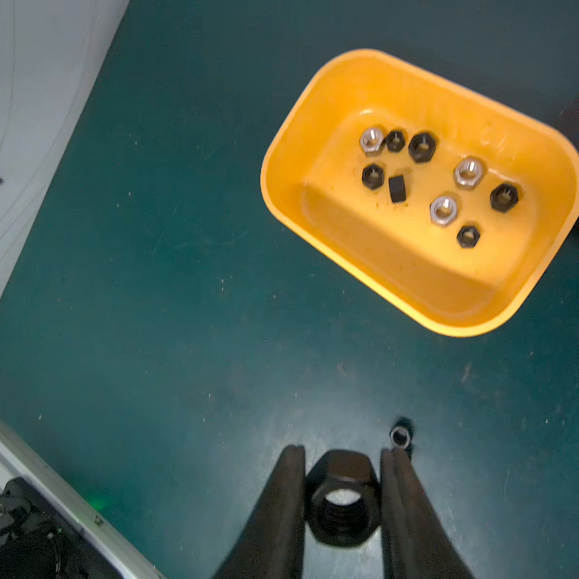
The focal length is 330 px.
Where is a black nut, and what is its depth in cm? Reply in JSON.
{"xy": [350, 477], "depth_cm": 8.0}
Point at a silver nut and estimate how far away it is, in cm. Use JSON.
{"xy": [469, 172], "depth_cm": 31.0}
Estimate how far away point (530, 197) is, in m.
0.29
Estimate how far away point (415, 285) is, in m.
0.31
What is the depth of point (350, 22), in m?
0.39
